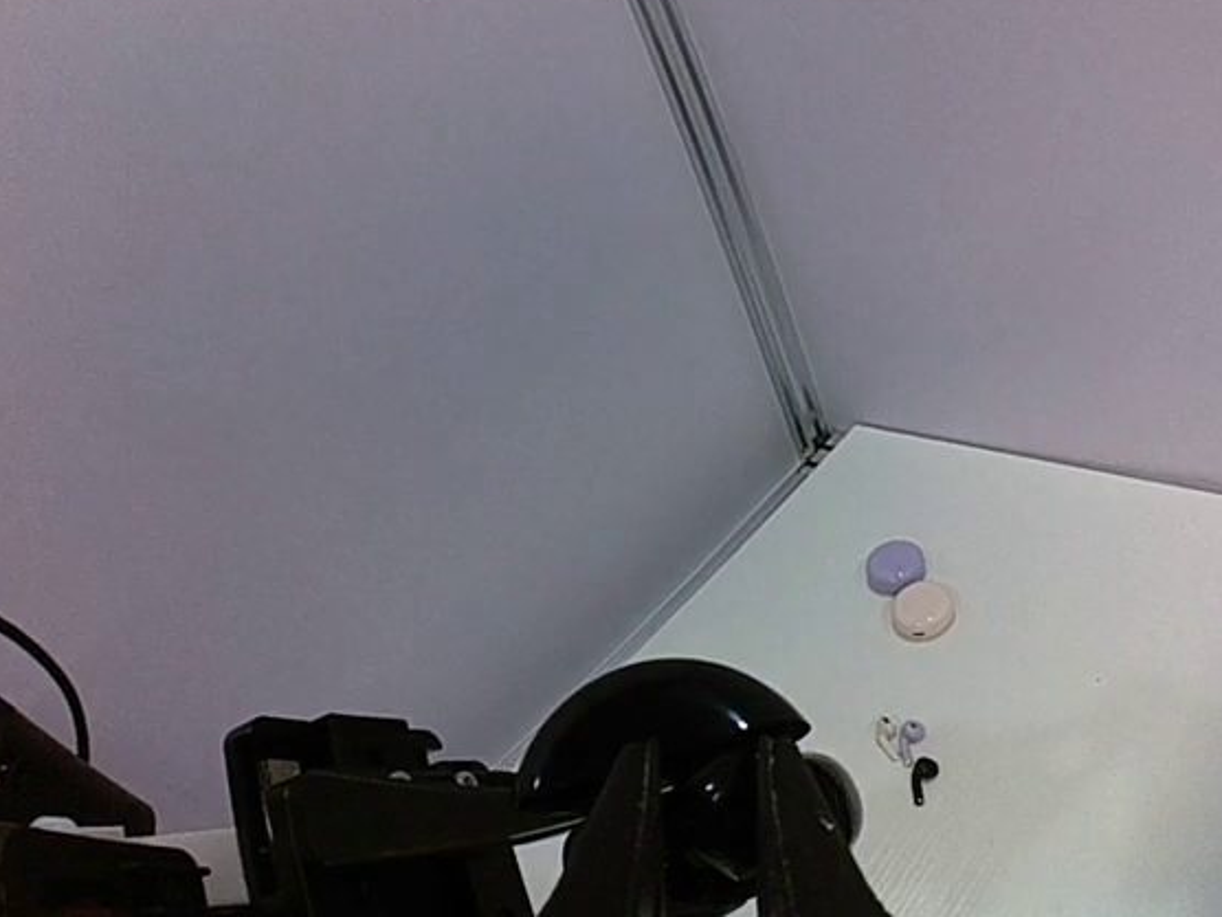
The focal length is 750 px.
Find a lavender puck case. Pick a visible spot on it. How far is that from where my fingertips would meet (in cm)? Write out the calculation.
Where the fingertips would meet: at (706, 773), depth ≈ 9.3 cm
Lavender puck case: at (895, 566), depth ≈ 58.2 cm
Forward = object depth − fingertip depth = 58.2 − 9.3 = 48.9 cm
Right of the fingertips ≈ 15.9 cm
Down from the fingertips ≈ 9.2 cm
Total distance = √(forward² + right² + down²) = √(48.9² + 15.9² + 9.2²) = 52.2 cm
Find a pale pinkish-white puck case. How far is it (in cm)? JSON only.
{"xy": [924, 612], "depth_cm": 53.4}
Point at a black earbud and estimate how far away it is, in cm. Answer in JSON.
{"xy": [717, 830], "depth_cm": 9.2}
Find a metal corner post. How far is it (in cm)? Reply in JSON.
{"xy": [717, 192], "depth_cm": 70.1}
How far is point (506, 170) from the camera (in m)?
0.562
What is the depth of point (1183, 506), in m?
0.517
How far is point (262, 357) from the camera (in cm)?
45.1
